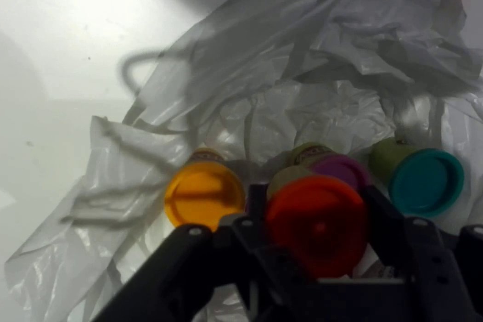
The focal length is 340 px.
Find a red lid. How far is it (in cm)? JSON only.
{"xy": [316, 208], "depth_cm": 15.8}
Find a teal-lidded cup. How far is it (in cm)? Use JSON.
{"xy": [420, 173], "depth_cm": 23.2}
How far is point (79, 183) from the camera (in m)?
0.23
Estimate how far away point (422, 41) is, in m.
0.20
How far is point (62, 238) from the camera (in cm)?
18.4
